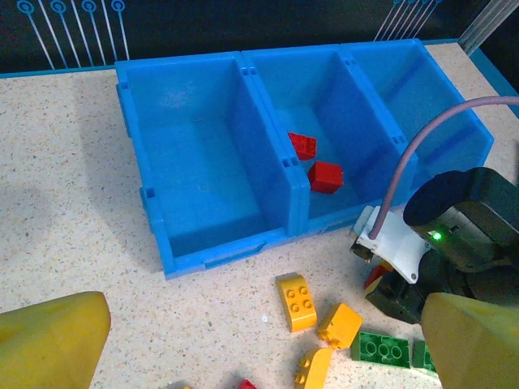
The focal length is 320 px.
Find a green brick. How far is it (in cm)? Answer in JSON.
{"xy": [370, 348], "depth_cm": 36.7}
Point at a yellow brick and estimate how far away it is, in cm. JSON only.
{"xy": [294, 293], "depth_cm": 37.0}
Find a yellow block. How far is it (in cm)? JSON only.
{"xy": [339, 327], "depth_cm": 35.3}
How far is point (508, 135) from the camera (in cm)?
61.9
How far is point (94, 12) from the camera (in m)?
0.433
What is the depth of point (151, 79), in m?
0.379
